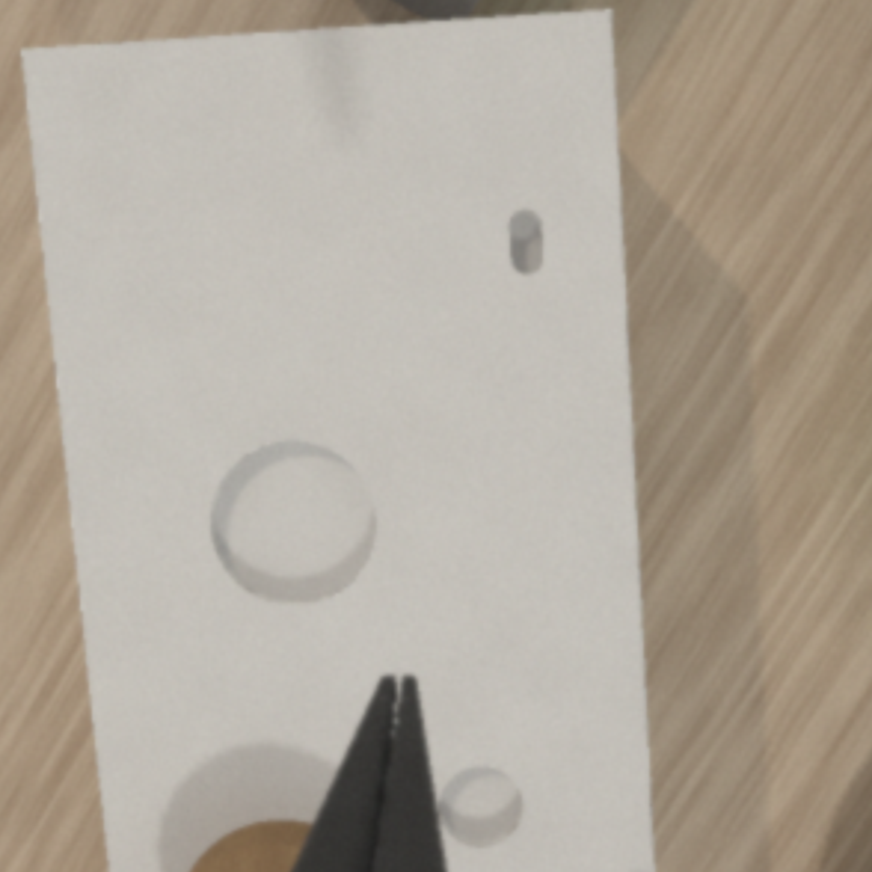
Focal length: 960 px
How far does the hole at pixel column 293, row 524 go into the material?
0.003 m
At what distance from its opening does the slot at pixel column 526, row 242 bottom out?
0.005 m
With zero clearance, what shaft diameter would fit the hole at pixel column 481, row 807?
0.017 m
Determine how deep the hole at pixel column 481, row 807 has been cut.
0.003 m
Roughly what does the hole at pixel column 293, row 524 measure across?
0.032 m
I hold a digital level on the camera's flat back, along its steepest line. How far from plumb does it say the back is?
88 degrees
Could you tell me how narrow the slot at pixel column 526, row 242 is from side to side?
0.006 m
